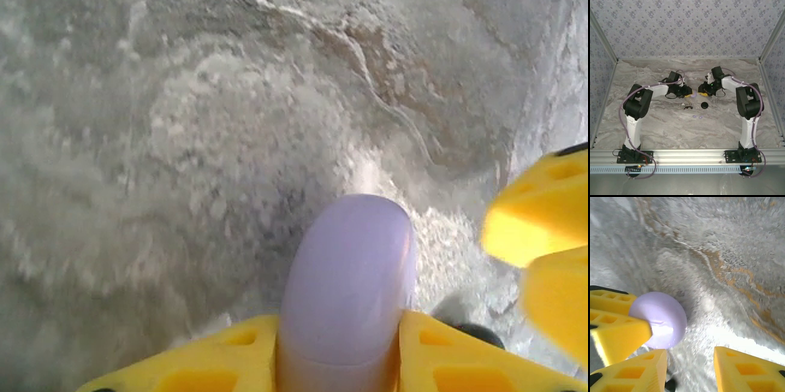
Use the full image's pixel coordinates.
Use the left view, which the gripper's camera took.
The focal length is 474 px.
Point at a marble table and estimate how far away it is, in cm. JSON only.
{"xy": [118, 117], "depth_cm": 7.7}
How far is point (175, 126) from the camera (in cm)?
8.5
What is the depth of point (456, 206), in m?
0.174
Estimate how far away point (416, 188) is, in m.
0.151
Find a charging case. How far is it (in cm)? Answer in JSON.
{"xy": [346, 297], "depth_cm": 7.6}
